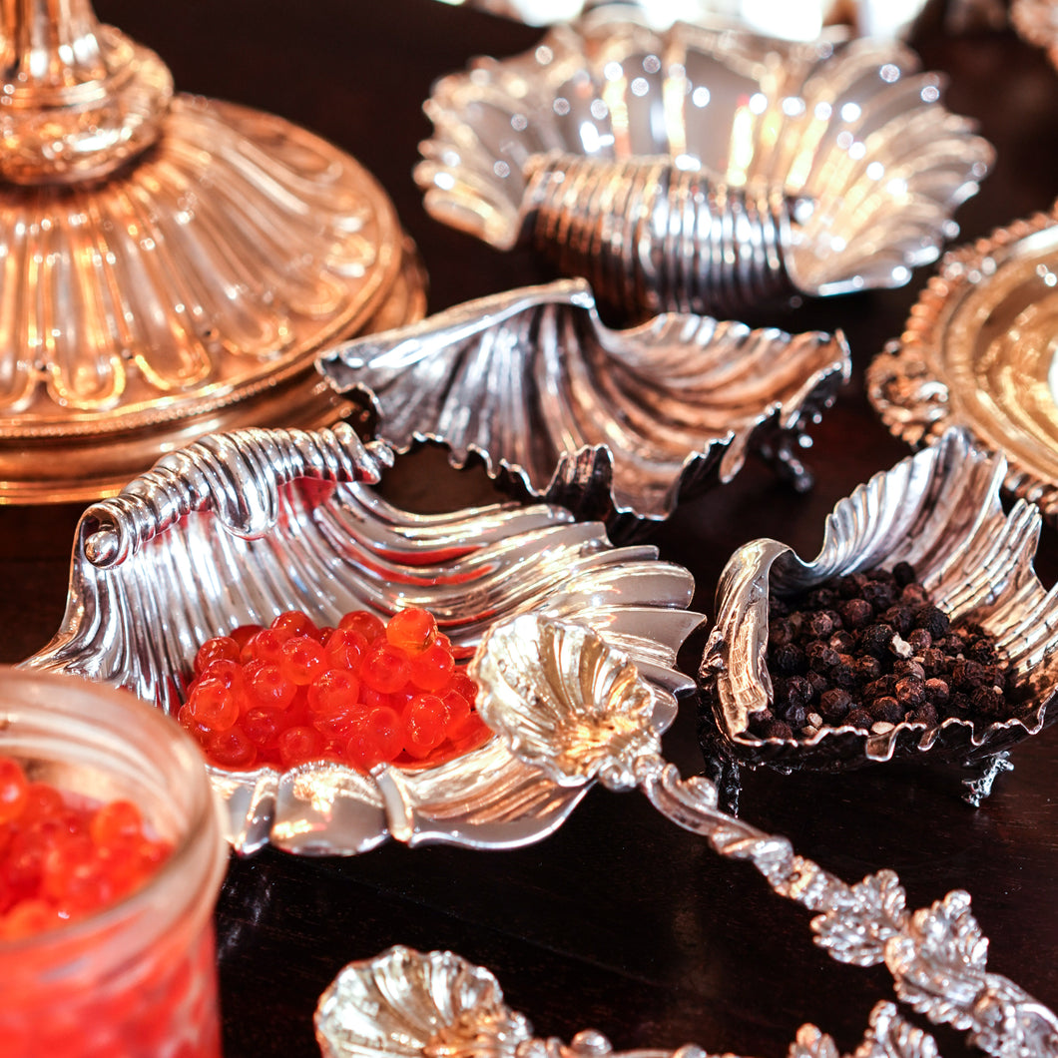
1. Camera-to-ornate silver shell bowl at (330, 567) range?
31.6 centimetres
